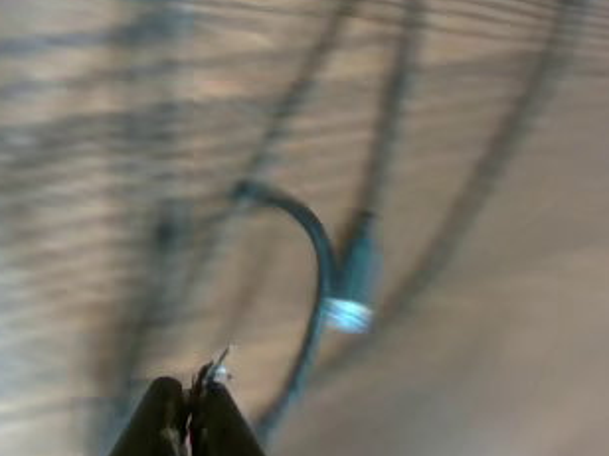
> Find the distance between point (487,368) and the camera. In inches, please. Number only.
16.4
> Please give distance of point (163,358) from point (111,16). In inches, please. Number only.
4.8
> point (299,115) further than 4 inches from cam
yes
